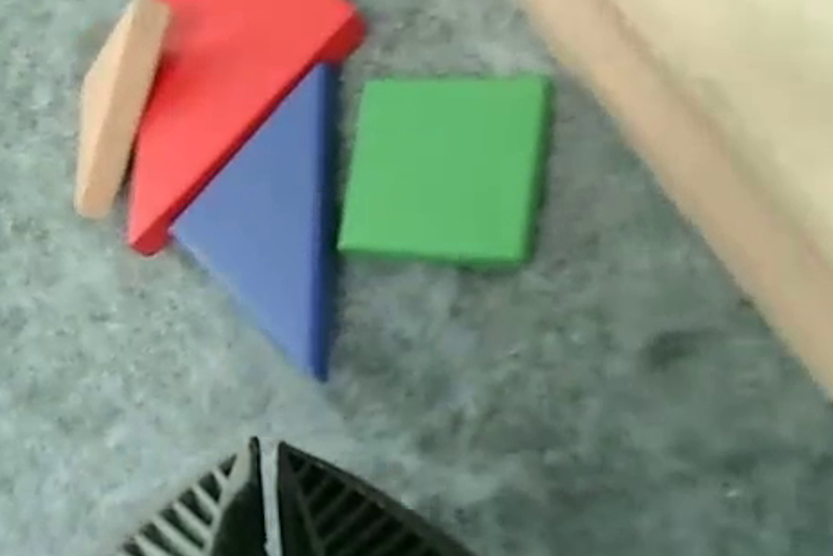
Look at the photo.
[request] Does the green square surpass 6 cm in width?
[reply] no
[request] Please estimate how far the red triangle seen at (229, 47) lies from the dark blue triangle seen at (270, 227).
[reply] Around 4.1 cm.
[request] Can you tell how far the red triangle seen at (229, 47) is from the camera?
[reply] It's roughly 16.7 cm from the lens.
